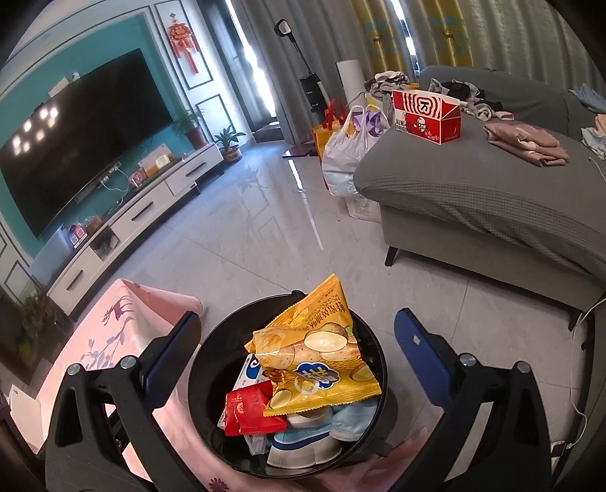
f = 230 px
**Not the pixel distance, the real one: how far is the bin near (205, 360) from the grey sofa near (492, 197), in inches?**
Just about 22.7 inches.

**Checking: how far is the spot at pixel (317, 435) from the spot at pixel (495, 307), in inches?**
Approximately 26.6 inches.

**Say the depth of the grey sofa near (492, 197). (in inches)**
I'd say 13.6 inches.

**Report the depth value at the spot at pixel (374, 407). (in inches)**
7.3 inches from the camera.

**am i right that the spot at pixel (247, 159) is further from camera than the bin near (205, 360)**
yes

